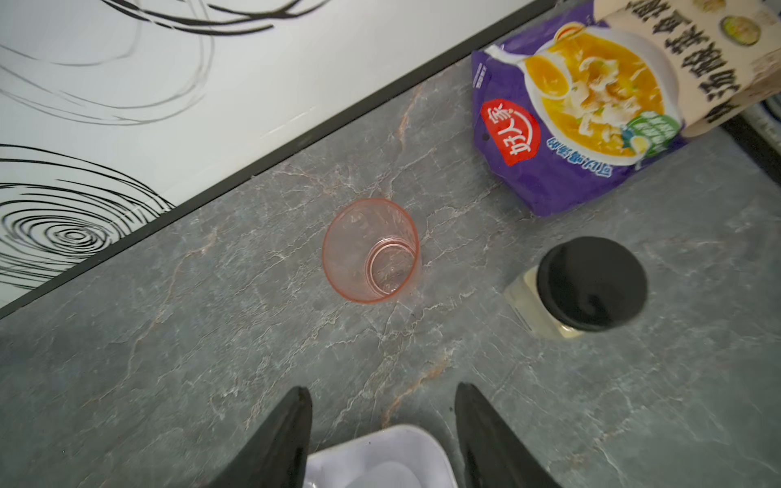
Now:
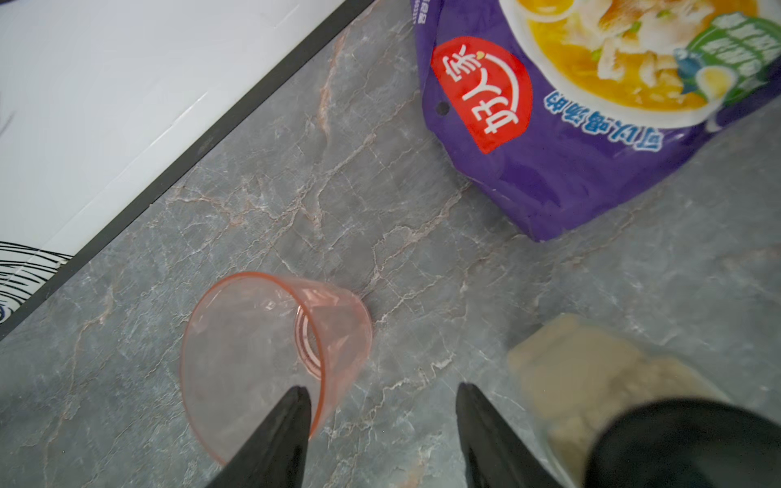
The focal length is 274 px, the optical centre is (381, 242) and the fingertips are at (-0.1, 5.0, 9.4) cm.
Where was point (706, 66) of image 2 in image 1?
[635, 135]
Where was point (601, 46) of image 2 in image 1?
[581, 117]
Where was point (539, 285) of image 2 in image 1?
[535, 250]
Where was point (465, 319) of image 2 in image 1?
[485, 267]
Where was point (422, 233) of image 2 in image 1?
[461, 212]
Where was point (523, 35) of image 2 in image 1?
[537, 104]
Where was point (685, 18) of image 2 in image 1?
[626, 109]
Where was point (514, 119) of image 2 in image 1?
[528, 149]
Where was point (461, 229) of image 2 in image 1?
[487, 212]
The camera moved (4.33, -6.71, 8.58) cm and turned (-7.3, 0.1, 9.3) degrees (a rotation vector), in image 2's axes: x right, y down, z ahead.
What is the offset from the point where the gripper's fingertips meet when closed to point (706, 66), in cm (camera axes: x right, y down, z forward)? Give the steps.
Match in image 1: (635, 135)
Lens distortion: small
Without the rotation = (635, 135) rotated by (7.3, -0.1, -9.3) degrees = (627, 49)
Disparity in x = 627 − 706 = -79 px
Pixels from centre = 627 − 381 = 246 px
Depth = (focal length × move right − pixels from centre × move ahead) / disparity = (274 × 4.33 − 246 × 8.58) / (-79) = (1186.42 − 2110.68) / (-79) = -924.26 / (-79) = 11.7 cm
Right of the camera ≈ 13.9 cm
Down from the camera ≈ -7.1 cm
From the fingertips = (right, down, depth) − fingertips = (13.9, -7.1, 11.7) − (-0.1, 5.0, 9.4) = (14.0, -12.1, 2.3) cm
Between the fingers? no
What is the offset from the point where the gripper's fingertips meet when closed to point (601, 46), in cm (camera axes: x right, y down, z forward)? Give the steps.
Match in image 1: (581, 117)
Lens distortion: small, but non-square pixels can throw off triangulation
Depth ≈ 13.8 cm
Right of the camera ≈ 11.1 cm
Down from the camera ≈ -9.2 cm
From the fingertips = (right, down, depth) − fingertips = (11.1, -9.2, 13.8) − (-0.1, 5.0, 9.4) = (11.2, -14.2, 4.4) cm
Between the fingers? no
